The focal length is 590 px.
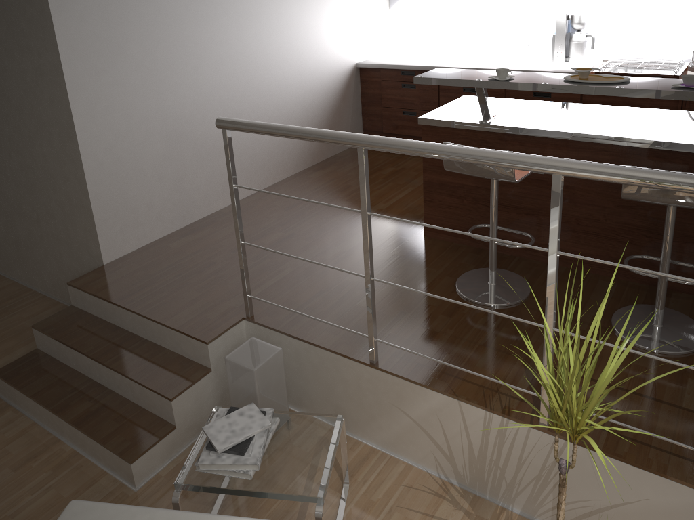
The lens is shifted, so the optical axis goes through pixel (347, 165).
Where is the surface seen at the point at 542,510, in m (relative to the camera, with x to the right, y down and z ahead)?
(0.76, 1.35, 2.32)

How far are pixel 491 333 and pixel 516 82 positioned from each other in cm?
124

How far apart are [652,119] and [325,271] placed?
6.57ft

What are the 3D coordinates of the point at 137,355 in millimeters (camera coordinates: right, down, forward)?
(-1071, 978, 3041)

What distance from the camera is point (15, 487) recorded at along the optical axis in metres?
2.66

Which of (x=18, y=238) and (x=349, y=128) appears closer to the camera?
(x=18, y=238)

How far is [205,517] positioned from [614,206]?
2390mm

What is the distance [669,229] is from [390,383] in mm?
1383

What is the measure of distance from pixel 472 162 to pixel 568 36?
352 centimetres

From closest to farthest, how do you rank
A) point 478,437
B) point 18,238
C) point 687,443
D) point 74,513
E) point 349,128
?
point 74,513 → point 687,443 → point 478,437 → point 18,238 → point 349,128

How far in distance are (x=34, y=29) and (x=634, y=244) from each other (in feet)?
11.4

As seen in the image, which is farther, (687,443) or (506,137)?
(506,137)

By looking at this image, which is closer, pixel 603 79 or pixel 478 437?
pixel 478 437

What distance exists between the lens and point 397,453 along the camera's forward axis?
8.84 ft

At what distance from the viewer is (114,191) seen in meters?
3.71

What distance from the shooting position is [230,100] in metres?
4.43

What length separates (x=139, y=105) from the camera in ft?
12.4

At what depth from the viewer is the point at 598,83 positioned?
9.38 feet

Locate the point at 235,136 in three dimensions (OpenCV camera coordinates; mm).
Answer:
(-849, -219, 4518)

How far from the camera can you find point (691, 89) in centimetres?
263

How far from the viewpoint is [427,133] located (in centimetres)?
360

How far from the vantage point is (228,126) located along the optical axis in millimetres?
2703

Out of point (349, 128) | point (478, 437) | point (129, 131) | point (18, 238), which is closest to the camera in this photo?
point (478, 437)
